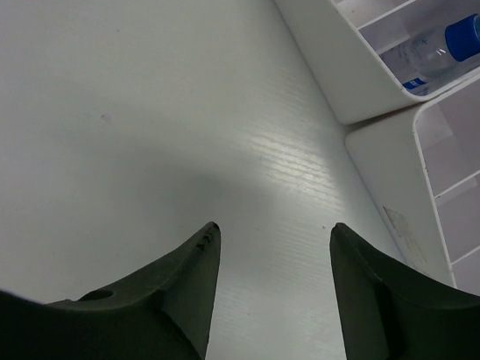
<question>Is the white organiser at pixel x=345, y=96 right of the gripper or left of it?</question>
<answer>right</answer>
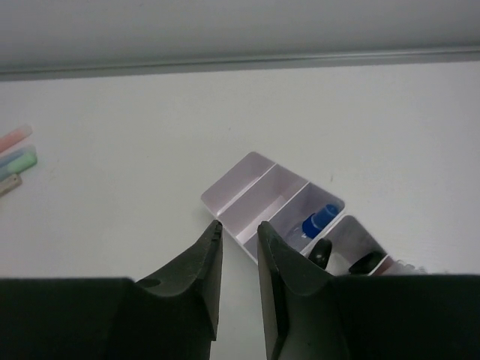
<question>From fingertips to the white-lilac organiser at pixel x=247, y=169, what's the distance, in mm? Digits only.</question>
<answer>244</answer>
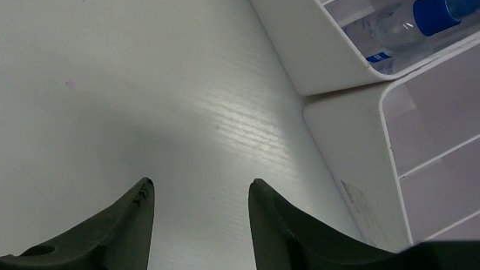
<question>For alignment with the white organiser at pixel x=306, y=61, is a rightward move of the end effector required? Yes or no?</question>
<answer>Yes</answer>
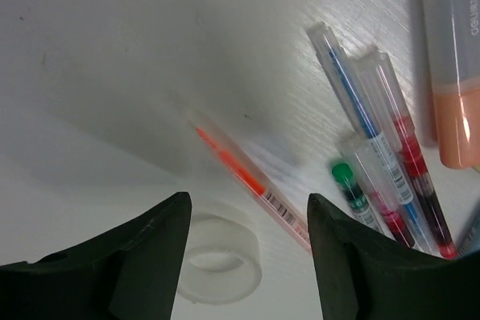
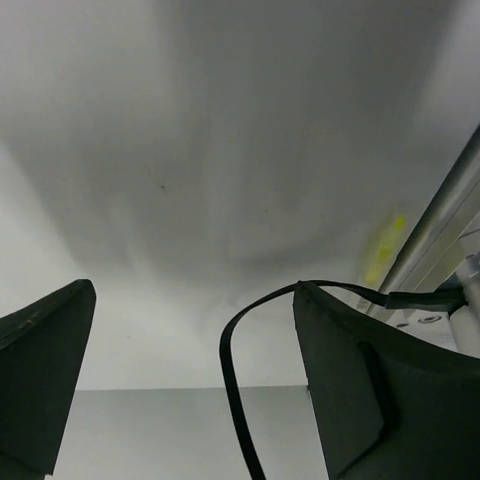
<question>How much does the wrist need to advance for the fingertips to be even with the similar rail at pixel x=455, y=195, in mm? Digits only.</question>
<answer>10</answer>
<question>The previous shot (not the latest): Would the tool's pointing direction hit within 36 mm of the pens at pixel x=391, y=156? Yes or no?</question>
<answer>No</answer>
